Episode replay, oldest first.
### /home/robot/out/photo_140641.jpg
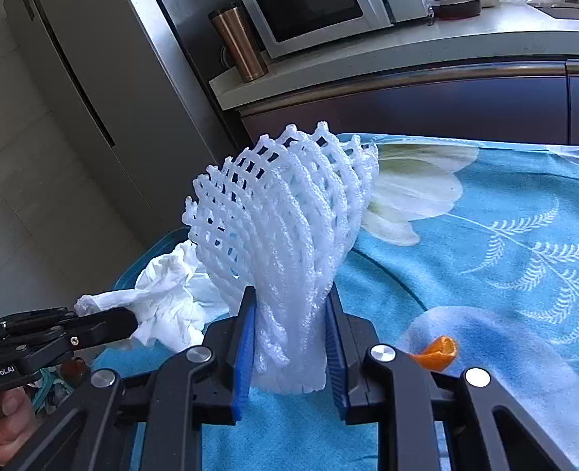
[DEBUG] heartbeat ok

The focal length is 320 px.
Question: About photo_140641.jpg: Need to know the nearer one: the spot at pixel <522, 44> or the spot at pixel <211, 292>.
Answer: the spot at pixel <211, 292>

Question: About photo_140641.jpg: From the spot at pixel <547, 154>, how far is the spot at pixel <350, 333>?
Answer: 0.274 meters

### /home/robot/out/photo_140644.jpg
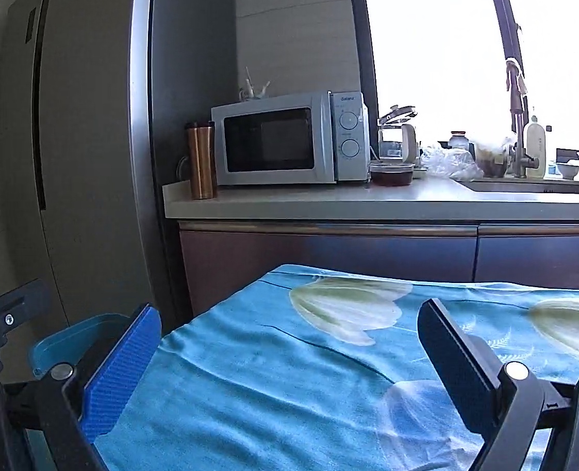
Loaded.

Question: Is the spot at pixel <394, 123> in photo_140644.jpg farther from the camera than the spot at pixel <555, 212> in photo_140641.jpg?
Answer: yes

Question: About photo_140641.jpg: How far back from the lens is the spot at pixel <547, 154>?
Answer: 0.215 meters

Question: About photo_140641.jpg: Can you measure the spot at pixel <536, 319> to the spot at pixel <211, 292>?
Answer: 0.207 meters

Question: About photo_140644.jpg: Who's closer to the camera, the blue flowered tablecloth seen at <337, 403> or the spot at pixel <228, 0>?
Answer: the blue flowered tablecloth seen at <337, 403>

